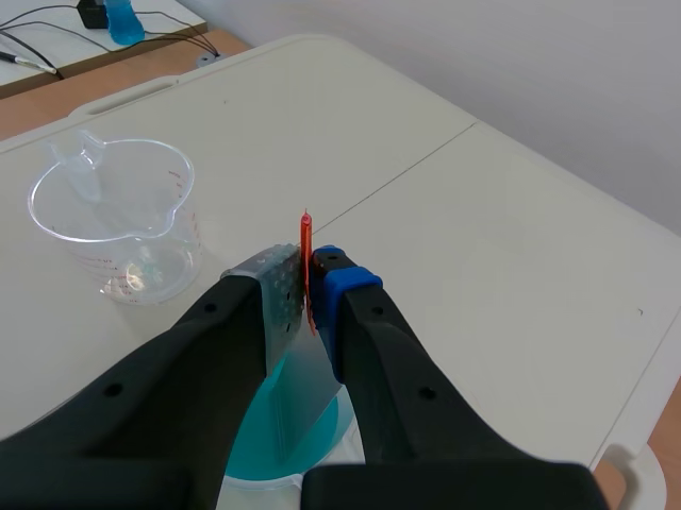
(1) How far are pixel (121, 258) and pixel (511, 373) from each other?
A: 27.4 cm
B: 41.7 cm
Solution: A
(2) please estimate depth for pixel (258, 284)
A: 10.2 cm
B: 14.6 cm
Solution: A
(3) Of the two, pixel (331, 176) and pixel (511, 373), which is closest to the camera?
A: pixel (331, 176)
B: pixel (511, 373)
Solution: B
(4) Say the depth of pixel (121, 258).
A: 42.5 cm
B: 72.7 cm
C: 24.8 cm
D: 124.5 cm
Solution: C
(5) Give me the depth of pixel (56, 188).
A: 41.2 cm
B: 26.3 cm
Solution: B
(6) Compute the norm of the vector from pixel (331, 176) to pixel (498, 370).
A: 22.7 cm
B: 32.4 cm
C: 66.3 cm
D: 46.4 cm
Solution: A
